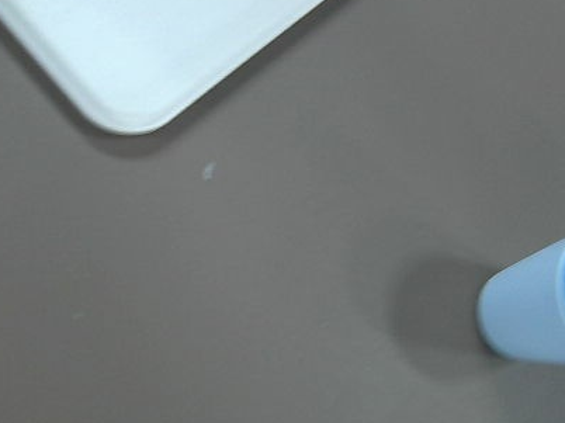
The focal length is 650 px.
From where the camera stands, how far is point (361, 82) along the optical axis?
444 mm

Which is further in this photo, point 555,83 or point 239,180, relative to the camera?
point 555,83

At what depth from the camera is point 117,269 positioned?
1.156 feet

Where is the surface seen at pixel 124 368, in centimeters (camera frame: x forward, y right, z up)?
(33.8, -8.4, -8.4)

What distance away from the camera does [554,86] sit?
50.2 centimetres

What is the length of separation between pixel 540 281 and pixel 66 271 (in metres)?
0.257

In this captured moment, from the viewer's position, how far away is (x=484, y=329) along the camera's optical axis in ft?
1.375

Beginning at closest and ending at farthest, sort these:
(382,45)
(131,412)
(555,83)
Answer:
1. (131,412)
2. (382,45)
3. (555,83)

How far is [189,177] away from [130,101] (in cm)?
5.6

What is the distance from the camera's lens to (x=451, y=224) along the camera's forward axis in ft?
1.436

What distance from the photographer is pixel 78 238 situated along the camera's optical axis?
1.147 feet

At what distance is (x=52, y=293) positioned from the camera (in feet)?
1.105

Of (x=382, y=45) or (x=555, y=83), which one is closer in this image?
(x=382, y=45)

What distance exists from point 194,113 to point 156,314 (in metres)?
0.124

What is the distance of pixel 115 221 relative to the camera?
0.360 m

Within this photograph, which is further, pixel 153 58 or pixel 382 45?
pixel 382 45

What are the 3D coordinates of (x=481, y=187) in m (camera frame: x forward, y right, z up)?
(0.454, 0.133, 0.015)

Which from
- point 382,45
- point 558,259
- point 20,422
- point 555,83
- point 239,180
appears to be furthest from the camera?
point 555,83

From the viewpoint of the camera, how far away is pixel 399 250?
0.419 metres

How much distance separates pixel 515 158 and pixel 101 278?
29.5 centimetres

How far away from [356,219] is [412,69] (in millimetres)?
119

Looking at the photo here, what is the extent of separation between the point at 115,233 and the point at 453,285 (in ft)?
0.705

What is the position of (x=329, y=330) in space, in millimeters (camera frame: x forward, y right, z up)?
(386, 28, -71)
